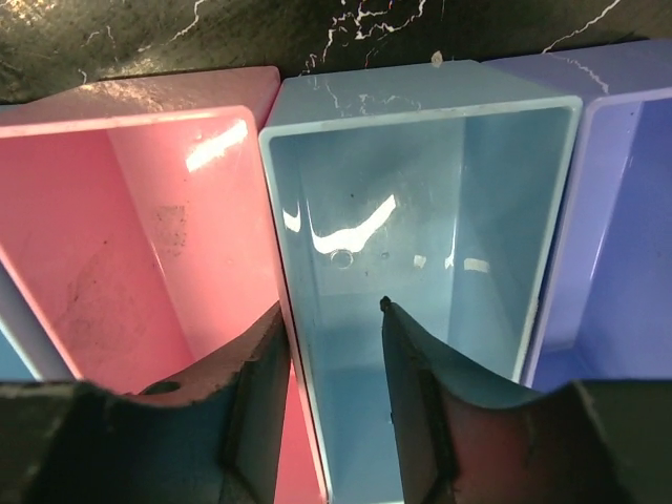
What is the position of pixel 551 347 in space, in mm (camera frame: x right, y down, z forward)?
(120, 51, 232)

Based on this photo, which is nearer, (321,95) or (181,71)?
(321,95)

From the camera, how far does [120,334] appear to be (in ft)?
0.506

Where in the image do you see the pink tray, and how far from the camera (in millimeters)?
(159, 221), 177 millimeters

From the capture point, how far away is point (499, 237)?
0.142m

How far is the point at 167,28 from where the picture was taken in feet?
0.465

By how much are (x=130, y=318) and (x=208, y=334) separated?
5.5cm

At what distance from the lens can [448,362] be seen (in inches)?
3.51

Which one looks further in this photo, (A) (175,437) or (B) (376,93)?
(B) (376,93)

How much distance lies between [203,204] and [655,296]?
0.193 m

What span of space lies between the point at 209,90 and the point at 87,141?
0.059 metres

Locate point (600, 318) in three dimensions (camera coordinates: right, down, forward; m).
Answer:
(0.133, 0.032, 0.208)

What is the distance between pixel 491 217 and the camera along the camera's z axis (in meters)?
0.147

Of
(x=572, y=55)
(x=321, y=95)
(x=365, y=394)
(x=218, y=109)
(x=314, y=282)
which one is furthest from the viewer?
(x=365, y=394)

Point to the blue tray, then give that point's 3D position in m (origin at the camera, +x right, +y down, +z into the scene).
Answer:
[420,242], at (0.037, -0.007, 0.191)

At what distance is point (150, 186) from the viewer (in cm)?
16.9

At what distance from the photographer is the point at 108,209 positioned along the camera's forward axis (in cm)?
15.2

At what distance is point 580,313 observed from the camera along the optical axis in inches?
8.69

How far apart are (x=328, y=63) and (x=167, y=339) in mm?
140
